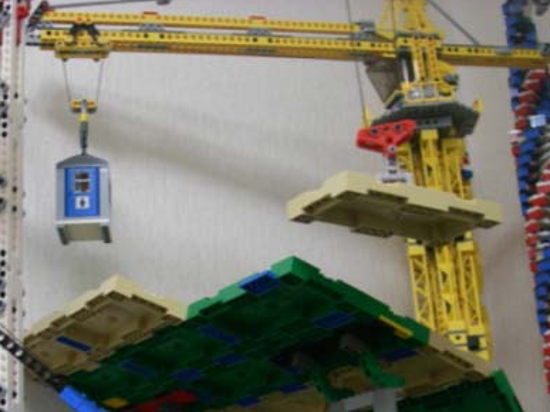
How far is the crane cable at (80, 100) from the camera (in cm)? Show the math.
Edges: (104, 58), (82, 153)
Actual size: about 9.4 cm
Size in the image = sqrt((104 - 82)^2 + (153 - 58)^2) = 98 px
Focal length: about 1000 px
Distance = focal length * actual size / size in the image = 1000 * 9.4 / 98 = 95.9 cm
